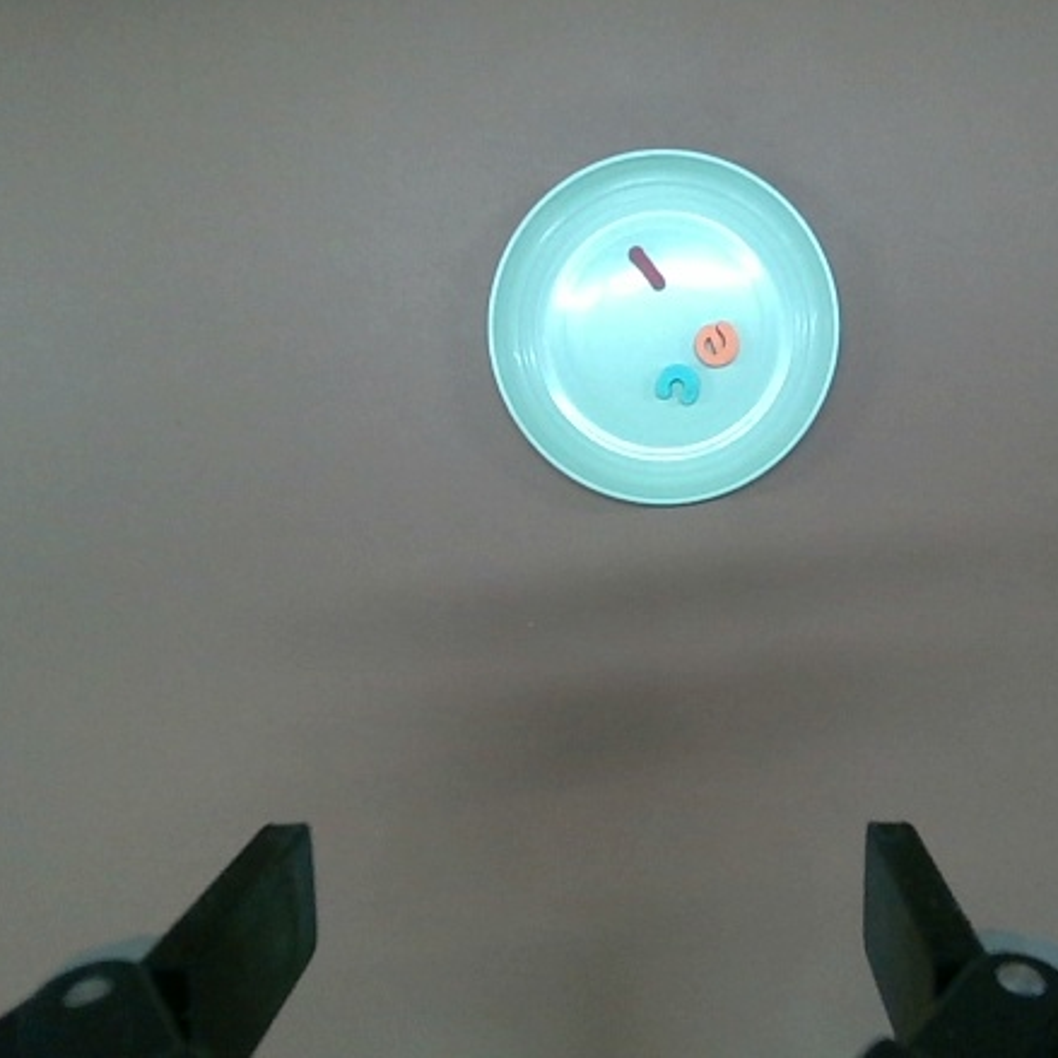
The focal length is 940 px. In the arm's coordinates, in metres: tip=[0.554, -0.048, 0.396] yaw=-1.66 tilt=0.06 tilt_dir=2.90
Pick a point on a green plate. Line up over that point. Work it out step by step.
Green plate: pixel (596, 408)
Spot straight below the gripper: (639, 502)
Gap right in the picture ~ -0.025 m
Gap up in the picture ~ 0.054 m
Picture right, in the arm's axes = (cos(yaw), sin(yaw)) = (cos(-1.66), sin(-1.66)) = (-0.089, -0.996)
Picture up, in the arm's axes = (-sin(yaw), cos(yaw)) = (0.996, -0.089)
Move = gap right * picture right + gap up * picture up = -0.025 * (-0.089, -0.996) + 0.054 * (0.996, -0.089) = (0.056, 0.020) m
New position = tip + move = (0.554, -0.048) + (0.056, 0.020) = (0.610, -0.028) m
Distance to move = sqrt(0.056**2 + 0.020**2) = 0.059 m
Lined up already (within 0.02 m)? 0.059 >= 0.02, so no
